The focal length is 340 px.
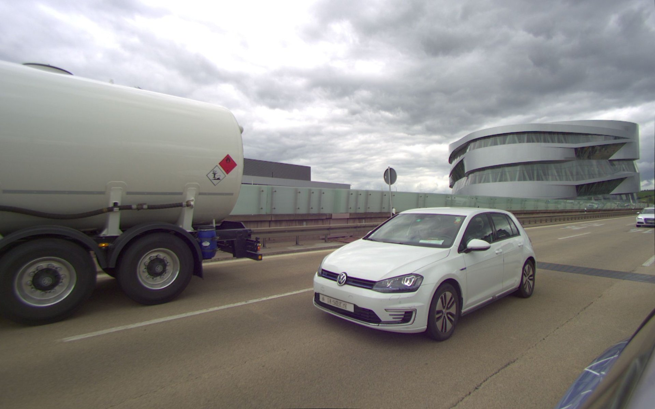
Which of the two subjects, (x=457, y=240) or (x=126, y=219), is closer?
(x=457, y=240)

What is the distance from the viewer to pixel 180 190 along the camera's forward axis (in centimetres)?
550

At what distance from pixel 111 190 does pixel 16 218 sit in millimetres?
1121

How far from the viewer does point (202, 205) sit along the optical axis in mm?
5735

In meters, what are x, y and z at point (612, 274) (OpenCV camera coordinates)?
(6.12, 1.50, 7.15)

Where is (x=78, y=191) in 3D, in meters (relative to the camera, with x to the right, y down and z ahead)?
(-3.32, -0.13, 4.60)

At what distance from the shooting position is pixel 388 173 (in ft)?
50.6

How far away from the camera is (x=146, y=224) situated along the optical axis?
5.76m

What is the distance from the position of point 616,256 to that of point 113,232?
12.6 metres

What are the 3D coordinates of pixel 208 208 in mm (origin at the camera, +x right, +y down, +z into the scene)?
(-2052, 129, 6090)

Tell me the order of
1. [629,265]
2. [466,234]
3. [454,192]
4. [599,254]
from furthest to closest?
[454,192], [599,254], [629,265], [466,234]

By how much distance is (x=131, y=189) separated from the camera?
5.00 metres

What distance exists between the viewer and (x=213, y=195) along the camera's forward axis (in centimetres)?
594

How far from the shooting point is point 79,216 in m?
4.85

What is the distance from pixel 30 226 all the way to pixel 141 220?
1.40 meters

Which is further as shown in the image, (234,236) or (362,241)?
(234,236)

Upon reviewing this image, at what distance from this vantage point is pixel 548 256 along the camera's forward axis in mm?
9474

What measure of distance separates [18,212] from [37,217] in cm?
20

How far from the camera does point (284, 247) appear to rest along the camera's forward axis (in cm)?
1063

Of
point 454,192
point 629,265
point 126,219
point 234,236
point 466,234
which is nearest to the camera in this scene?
point 466,234

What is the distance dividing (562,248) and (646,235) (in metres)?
8.65

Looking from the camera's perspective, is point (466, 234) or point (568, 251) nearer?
point (466, 234)

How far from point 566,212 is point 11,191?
122 feet
